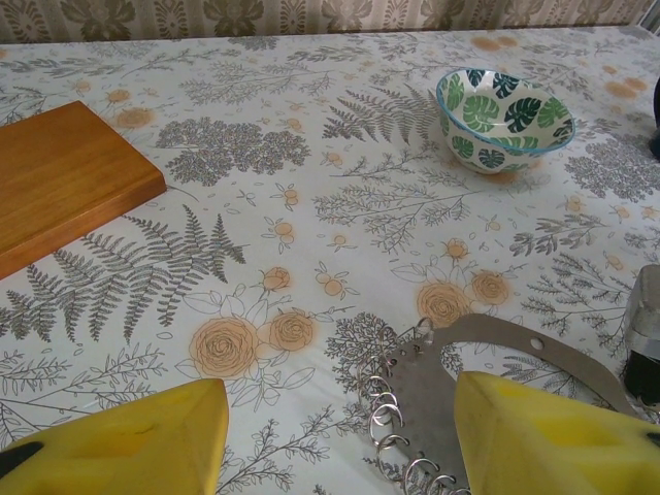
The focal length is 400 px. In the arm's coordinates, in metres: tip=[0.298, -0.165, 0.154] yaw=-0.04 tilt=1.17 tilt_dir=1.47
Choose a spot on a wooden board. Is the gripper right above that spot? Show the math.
Wooden board: pixel (72, 175)
Where the gripper would land: below the image
Error right in the image ~ -0.175 m
Error up in the image ~ 0.190 m
Image right, in the arm's axes = (cos(yaw), sin(yaw)) = (cos(-0.04), sin(-0.04)) = (0.999, -0.040)
Image up, in the arm's axes = (-sin(yaw), cos(yaw)) = (0.040, 0.999)
Move = error right * image right + error up * image up = -0.175 * (0.999, -0.040) + 0.190 * (0.040, 0.999) = (-0.167, 0.197) m
New position = tip + move = (0.298, -0.165) + (-0.167, 0.197) = (0.131, 0.032) m
Distance to move = sqrt((-0.167)**2 + 0.197**2) = 0.258 m
Lined up (within 0.02 m)? 0.258 >= 0.02, so no
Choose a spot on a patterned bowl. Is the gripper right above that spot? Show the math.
Patterned bowl: pixel (500, 121)
Where the gripper would land: below the image
Error right in the image ~ 0.180 m
Error up in the image ~ 0.318 m
Image right, in the arm's axes = (cos(yaw), sin(yaw)) = (cos(-0.04), sin(-0.04)) = (0.999, -0.040)
Image up, in the arm's axes = (-sin(yaw), cos(yaw)) = (0.040, 0.999)
Move = error right * image right + error up * image up = 0.180 * (0.999, -0.040) + 0.318 * (0.040, 0.999) = (0.193, 0.310) m
New position = tip + move = (0.298, -0.165) + (0.193, 0.310) = (0.491, 0.145) m
Distance to move = sqrt(0.193**2 + 0.310**2) = 0.365 m
Lined up (within 0.02 m)? 0.365 >= 0.02, so no
